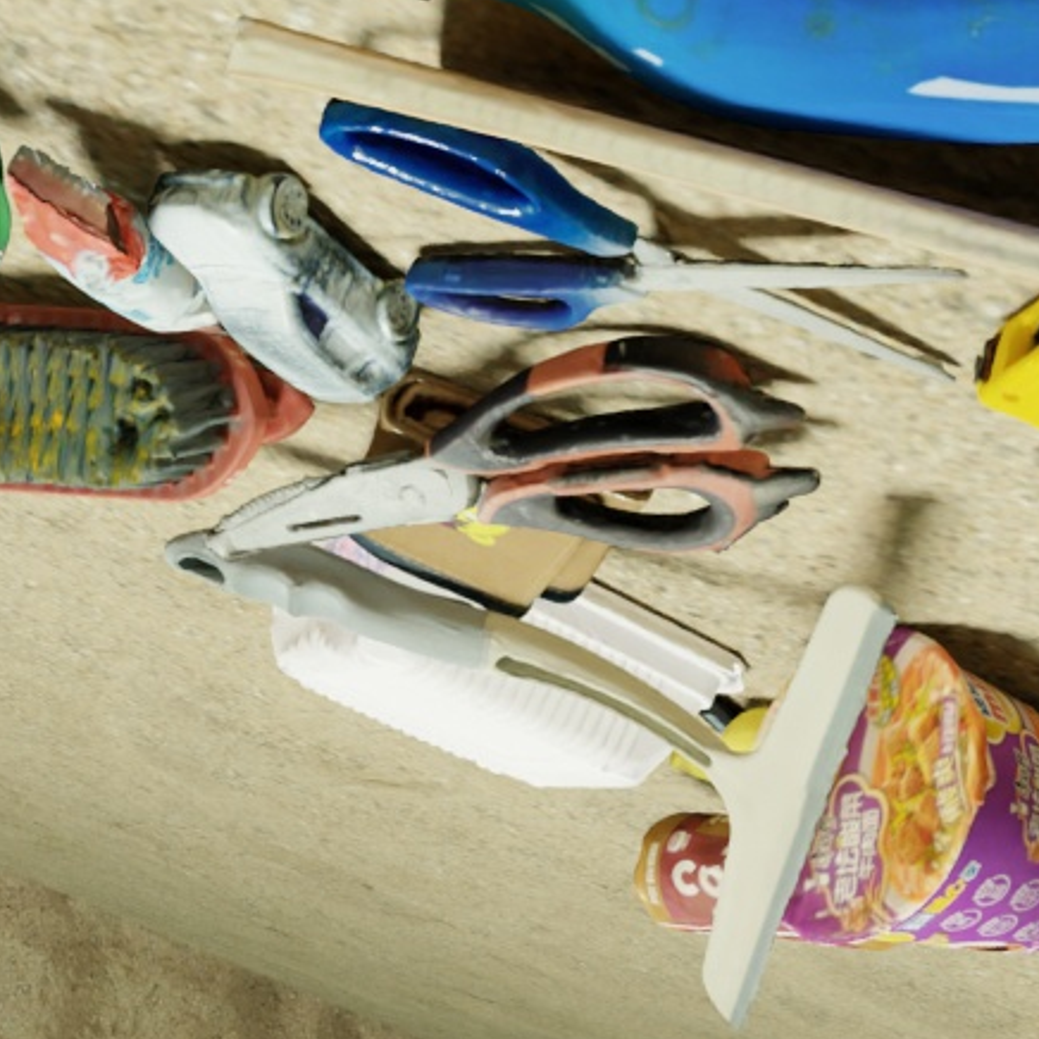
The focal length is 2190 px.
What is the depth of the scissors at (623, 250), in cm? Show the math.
Opposite edges: (320, 120), (958, 280)
Real size across the line of sight: about 15.7 cm
Size in the image = sqrt((958 - 320)^2 + (280 - 120)^2) = 658 px
Distance from the camera = focal length * real size / size in the image = 2190 * 15.7 / 658 = 52.3 cm
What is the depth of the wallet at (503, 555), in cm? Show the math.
Opposite edges: (395, 385), (575, 598)
Real size across the line of sight: about 9.1 cm
Size in the image = sqrt((575 - 395)^2 + (598 - 385)^2) = 279 px
Distance from the camera = focal length * real size / size in the image = 2190 * 9.1 / 279 = 71.4 cm
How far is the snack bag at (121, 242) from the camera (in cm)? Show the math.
Opposite edges: (8, 159), (213, 329)
Real size across the line of sight: about 7.3 cm
Size in the image = sqrt((213 - 8)^2 + (329 - 159)^2) = 266 px
Distance from the camera = focal length * real size / size in the image = 2190 * 7.3 / 266 = 60.1 cm
